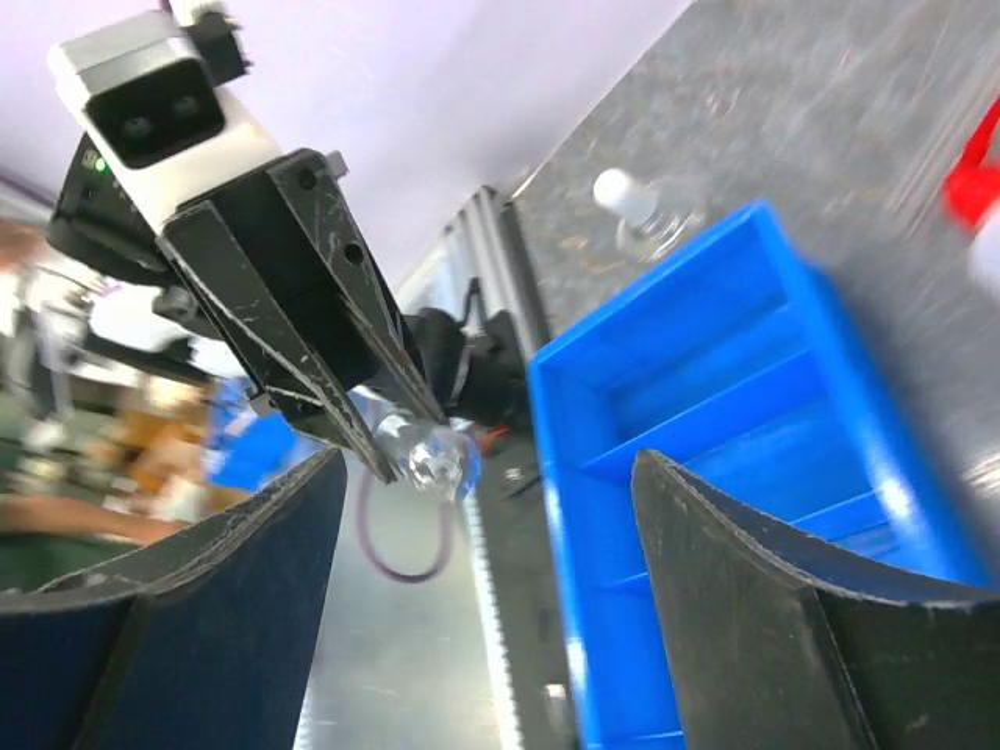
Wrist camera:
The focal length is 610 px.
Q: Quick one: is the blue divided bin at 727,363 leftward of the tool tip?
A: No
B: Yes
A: A
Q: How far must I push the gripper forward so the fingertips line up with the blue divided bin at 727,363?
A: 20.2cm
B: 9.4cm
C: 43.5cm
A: A
